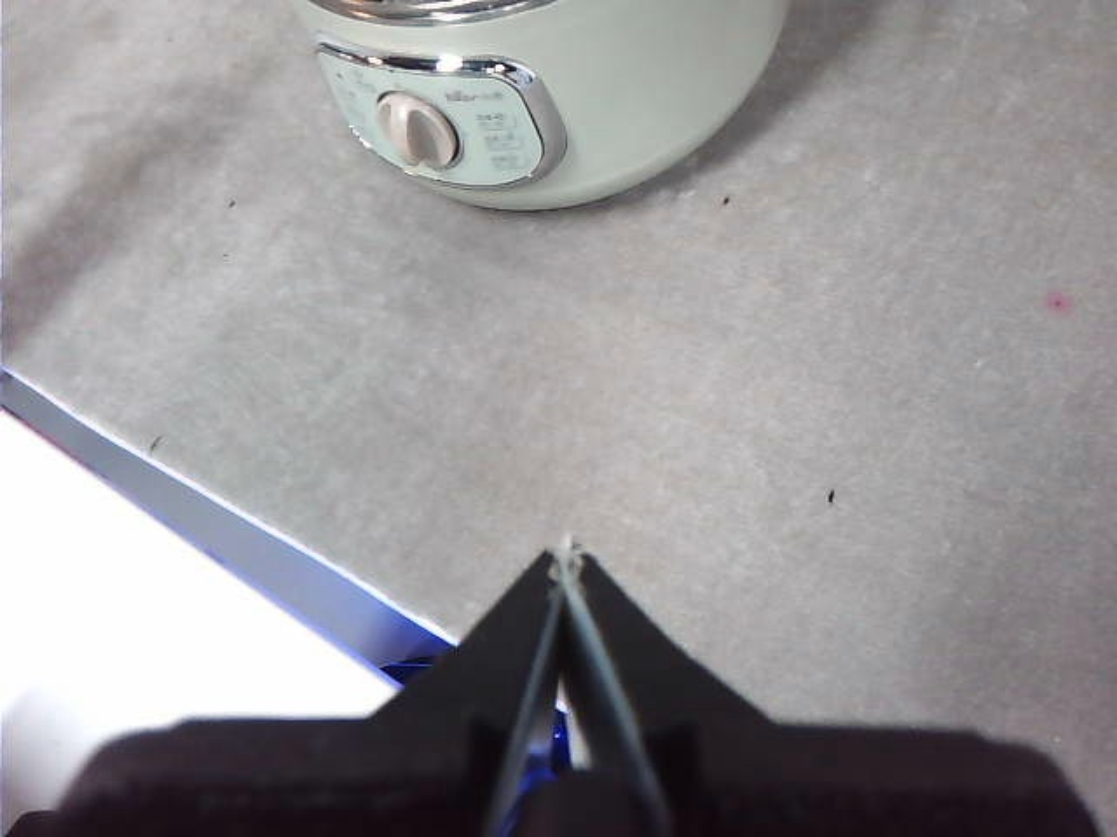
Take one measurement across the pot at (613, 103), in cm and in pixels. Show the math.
Physical size ~ 19.6 cm
Opposite edges: (337, 106), (740, 106)
Size in pixels = 740 - 337 = 403 px
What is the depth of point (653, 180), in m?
0.418
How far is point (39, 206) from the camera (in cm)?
51.9
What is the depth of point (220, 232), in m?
0.473
